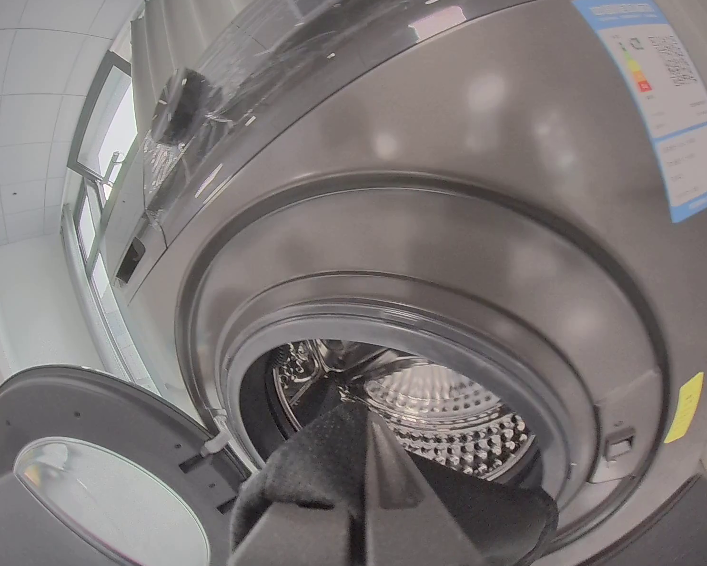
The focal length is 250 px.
From where the picture was taken, the drum seen at (426, 412) is about 451 mm away.
Point (210, 457) has a depth from the camera of 228 mm.
From the viewpoint of this photo, point (308, 384) is 510 mm away.
The camera sees point (154, 128) at a depth of 132 mm.
In this image, the depth of point (515, 372) is roughly 107 mm.
Comparing point (312, 200) with point (472, 82), the nearer to the camera is point (472, 82).
The camera depth at point (241, 67) is 103 mm.
